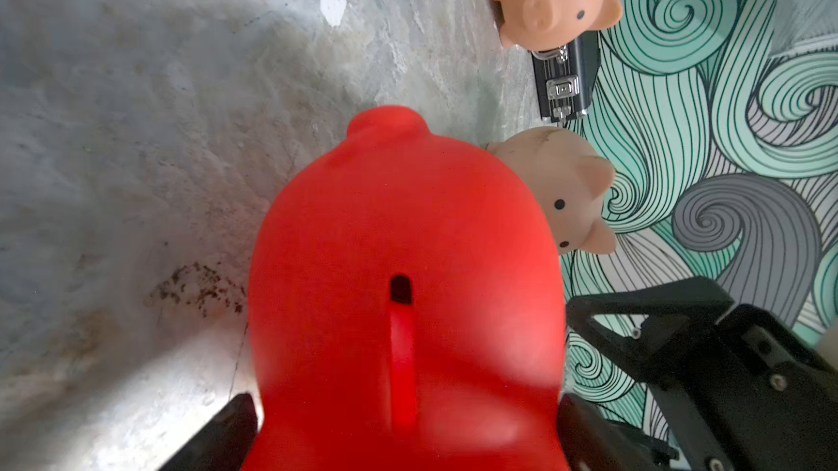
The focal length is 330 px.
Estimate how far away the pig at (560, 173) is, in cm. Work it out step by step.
Actual span ~ 12.1 cm
Endpoints: (530, 129), (614, 250)
Span in pixels = sqrt((614 - 530)**2 + (250 - 129)**2) = 147 px
Distance from the camera = focal length * actual span / span in pixels = 330 * 12.1 / 147 = 27.2 cm
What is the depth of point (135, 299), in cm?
10.2
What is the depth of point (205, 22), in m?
0.118
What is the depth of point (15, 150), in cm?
8.2
